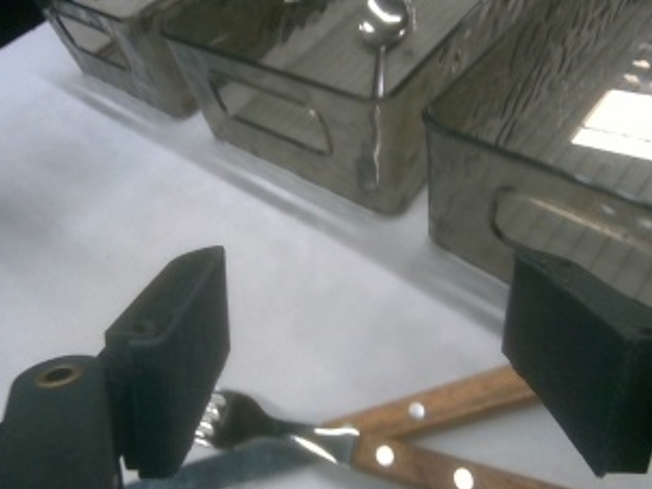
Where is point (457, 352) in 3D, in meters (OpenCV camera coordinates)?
(0.056, 0.046, 0.199)

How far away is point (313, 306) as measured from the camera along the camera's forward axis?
0.23 metres

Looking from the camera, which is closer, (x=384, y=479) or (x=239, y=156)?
(x=384, y=479)

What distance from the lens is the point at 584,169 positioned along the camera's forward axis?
0.24 metres

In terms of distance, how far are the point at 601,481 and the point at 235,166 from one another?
0.24 metres

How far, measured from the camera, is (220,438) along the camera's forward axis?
192mm

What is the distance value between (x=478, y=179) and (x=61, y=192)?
10.70 inches

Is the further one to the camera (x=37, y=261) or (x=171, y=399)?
(x=37, y=261)

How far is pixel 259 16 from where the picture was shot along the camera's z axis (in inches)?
12.16

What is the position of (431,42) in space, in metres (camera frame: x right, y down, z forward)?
(0.075, -0.144, 0.332)

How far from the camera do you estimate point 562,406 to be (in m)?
0.08

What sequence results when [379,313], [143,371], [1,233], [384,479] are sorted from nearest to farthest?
1. [143,371]
2. [384,479]
3. [379,313]
4. [1,233]

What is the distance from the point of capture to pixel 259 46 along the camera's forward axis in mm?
319

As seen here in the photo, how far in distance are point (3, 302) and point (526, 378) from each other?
28.0 centimetres

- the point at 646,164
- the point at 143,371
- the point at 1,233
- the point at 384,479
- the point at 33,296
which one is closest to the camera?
the point at 143,371

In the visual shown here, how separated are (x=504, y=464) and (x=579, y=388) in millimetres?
113

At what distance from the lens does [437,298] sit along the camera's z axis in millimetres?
216

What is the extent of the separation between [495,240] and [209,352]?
0.14 meters

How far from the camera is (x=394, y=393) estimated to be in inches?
7.62

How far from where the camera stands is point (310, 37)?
0.35 metres

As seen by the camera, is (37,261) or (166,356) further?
(37,261)

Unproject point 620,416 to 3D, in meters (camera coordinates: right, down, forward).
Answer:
(0.044, 0.025, 0.069)

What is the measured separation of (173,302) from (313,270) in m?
0.16
